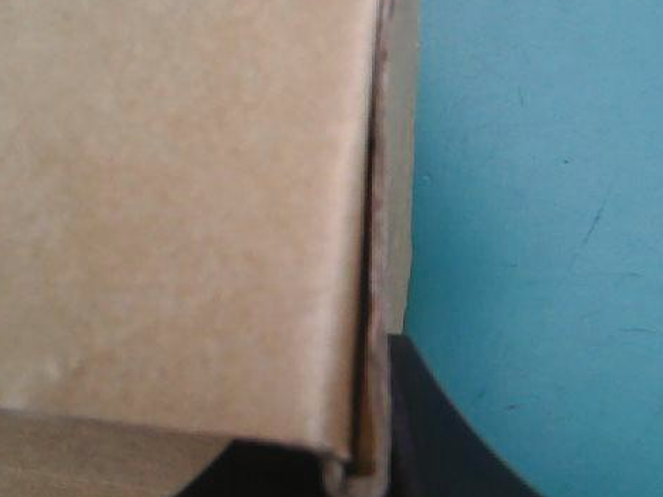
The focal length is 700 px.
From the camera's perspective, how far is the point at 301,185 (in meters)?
0.08

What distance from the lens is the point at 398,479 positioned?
81 millimetres

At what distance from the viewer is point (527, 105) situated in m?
0.27

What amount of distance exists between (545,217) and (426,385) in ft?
0.62

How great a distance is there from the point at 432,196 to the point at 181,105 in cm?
20.0

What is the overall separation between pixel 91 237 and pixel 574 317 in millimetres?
230

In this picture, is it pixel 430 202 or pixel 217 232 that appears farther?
pixel 430 202

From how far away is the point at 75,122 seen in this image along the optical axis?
88 mm

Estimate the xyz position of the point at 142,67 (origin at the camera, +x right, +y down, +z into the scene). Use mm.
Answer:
(-24, -23, 89)

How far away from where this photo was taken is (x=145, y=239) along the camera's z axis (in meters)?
0.08

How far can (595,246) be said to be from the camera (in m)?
0.27

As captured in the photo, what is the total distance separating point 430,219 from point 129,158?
20.4 centimetres

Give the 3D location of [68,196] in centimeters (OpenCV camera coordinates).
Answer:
(-3.1, -0.6, 8.5)

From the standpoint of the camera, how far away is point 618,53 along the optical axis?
0.26m

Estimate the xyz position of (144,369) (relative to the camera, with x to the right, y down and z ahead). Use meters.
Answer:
(-0.020, 0.013, 0.078)

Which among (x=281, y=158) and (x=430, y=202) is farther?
(x=430, y=202)

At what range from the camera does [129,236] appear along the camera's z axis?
82mm

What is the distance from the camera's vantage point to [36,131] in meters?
0.09

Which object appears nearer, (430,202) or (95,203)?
(95,203)

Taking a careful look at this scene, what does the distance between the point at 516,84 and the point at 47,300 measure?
0.23 m

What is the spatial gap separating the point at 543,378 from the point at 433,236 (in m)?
0.07
